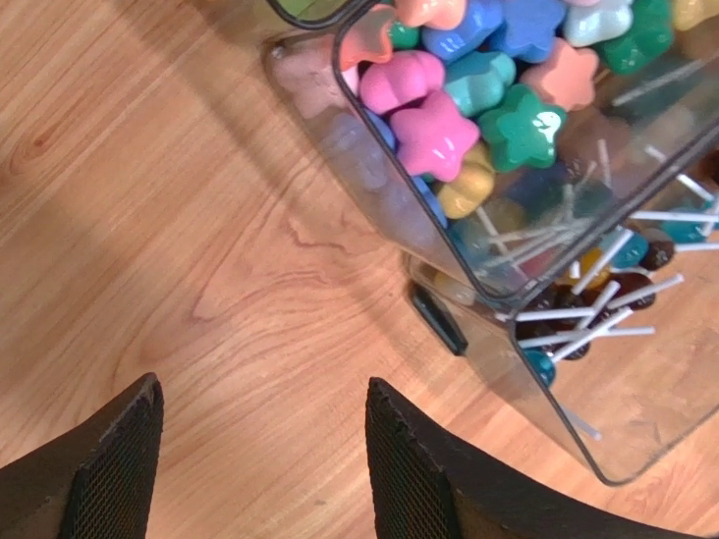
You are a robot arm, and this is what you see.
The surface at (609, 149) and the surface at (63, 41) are 0.152 m apart.
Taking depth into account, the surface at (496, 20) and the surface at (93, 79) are 0.112 m apart.
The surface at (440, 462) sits 0.094 m from the camera.
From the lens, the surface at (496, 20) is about 0.187 m away.
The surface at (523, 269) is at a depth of 0.174 m.
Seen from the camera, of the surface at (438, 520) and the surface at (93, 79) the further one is the surface at (93, 79).
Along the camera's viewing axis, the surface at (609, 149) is 0.192 m out.
